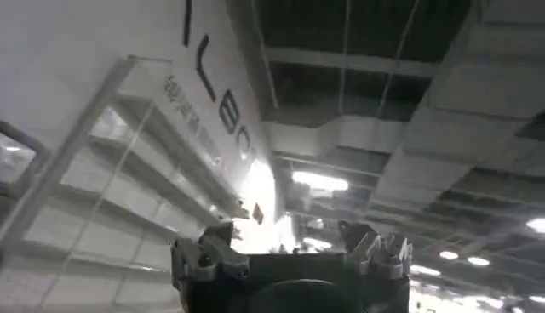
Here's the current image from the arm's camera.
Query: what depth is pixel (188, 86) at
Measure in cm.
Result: 259.6 cm.
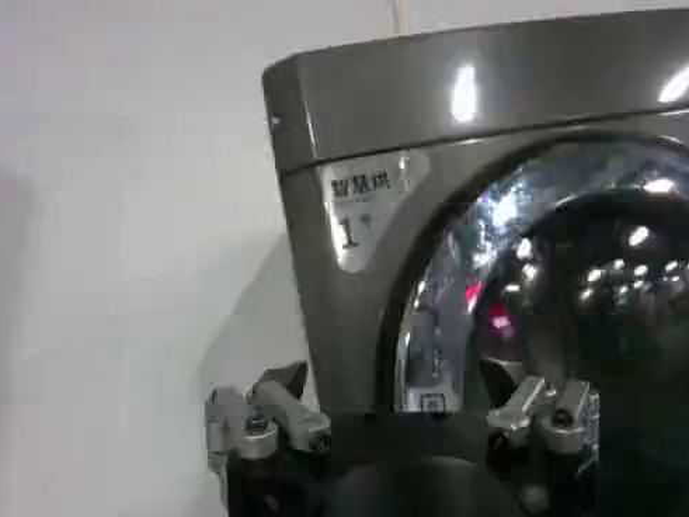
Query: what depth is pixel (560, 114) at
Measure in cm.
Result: 56.9 cm.
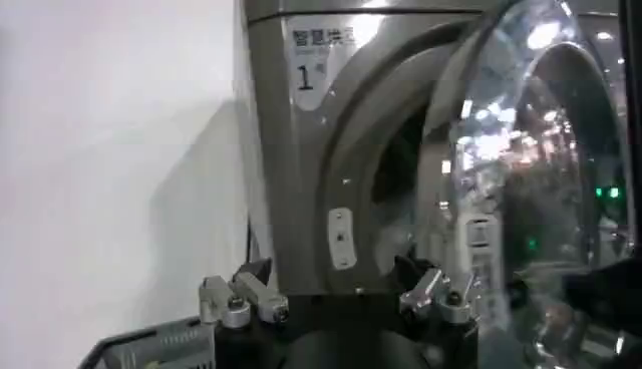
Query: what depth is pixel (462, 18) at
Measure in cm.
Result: 51.4 cm.
